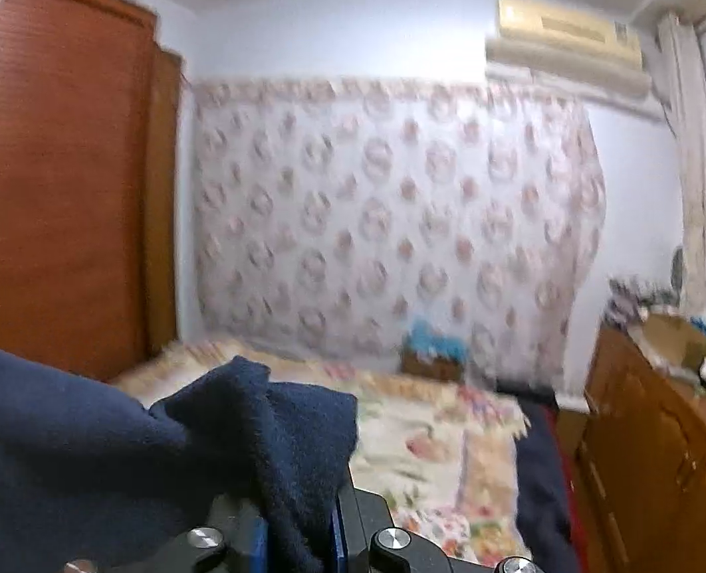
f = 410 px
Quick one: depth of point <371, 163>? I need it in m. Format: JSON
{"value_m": 1.95}
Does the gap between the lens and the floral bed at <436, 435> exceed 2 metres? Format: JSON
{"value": false}
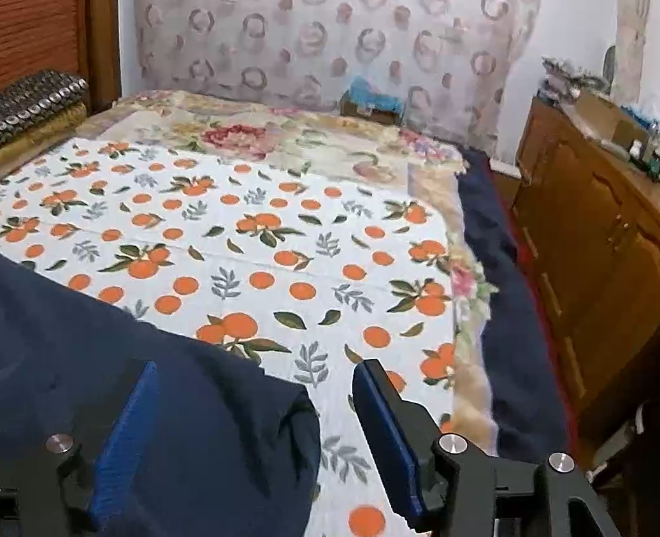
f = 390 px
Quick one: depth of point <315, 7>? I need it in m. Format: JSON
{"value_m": 1.66}
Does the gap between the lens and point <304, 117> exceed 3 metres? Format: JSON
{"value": false}
